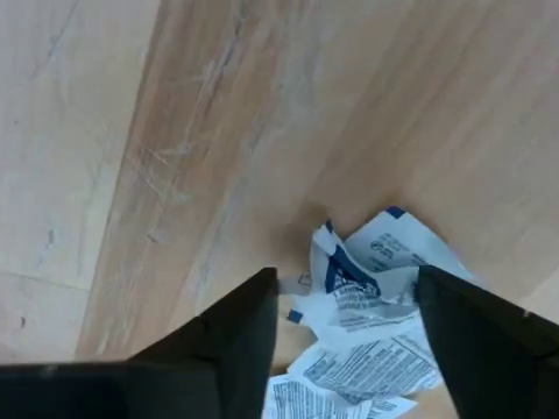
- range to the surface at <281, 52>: 8 cm
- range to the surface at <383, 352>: 12 cm
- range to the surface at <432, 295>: 9 cm
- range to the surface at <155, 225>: 10 cm
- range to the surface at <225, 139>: 9 cm
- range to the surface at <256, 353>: 8 cm
